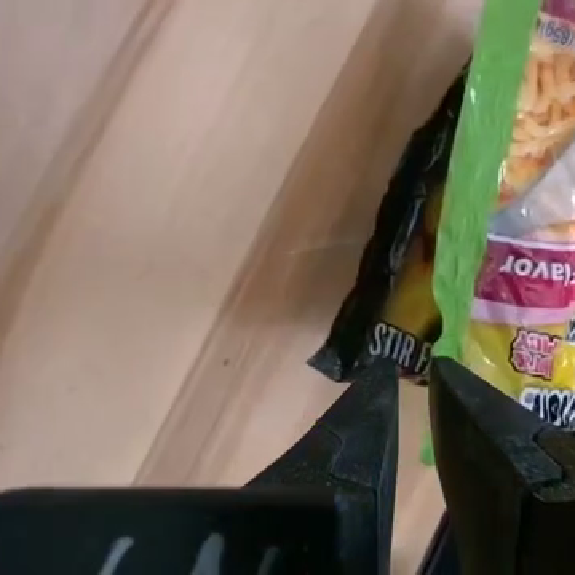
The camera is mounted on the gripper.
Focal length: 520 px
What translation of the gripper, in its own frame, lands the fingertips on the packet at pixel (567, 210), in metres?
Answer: right: 0.041, up: 0.030, forward: 0.033
